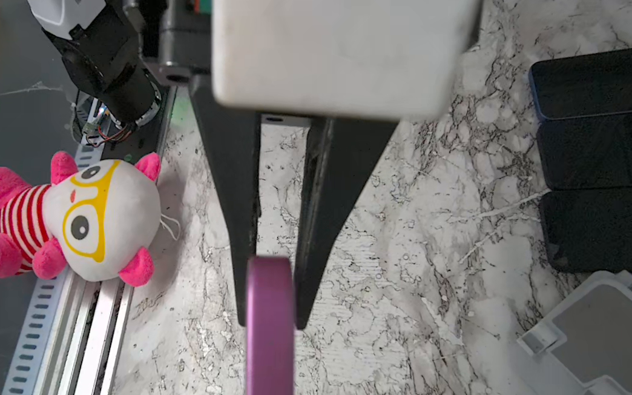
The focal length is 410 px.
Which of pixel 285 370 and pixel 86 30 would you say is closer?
pixel 285 370

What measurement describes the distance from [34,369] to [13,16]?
1.946 ft

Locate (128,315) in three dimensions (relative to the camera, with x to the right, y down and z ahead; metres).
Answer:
(-0.199, 0.116, 0.396)

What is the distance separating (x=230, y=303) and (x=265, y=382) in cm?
34.6

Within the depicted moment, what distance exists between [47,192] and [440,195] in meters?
0.399

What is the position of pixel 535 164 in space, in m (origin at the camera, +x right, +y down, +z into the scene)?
(0.203, -0.026, 0.427)

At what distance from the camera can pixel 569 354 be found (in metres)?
0.318

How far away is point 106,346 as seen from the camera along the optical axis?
0.384 meters

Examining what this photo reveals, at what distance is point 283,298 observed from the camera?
0.068 meters

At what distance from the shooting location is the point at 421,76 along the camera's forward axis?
5.3 cm

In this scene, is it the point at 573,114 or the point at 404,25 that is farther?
the point at 573,114

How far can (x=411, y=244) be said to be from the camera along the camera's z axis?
401 mm

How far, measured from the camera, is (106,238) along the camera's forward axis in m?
0.363

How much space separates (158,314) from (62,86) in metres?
0.381

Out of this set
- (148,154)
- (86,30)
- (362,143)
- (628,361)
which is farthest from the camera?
(148,154)

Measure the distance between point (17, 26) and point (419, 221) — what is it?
71.4 centimetres

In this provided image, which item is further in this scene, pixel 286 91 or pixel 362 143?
pixel 362 143

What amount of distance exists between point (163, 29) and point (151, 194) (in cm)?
32.3

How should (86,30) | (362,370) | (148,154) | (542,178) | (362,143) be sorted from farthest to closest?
(148,154) > (542,178) > (86,30) > (362,370) > (362,143)

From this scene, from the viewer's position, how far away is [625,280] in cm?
34.1

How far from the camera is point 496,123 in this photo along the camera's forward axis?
1.487 feet

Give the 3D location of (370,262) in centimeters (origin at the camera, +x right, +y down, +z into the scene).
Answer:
(5.0, 5.9, 39.7)

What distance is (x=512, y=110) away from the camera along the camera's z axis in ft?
1.505
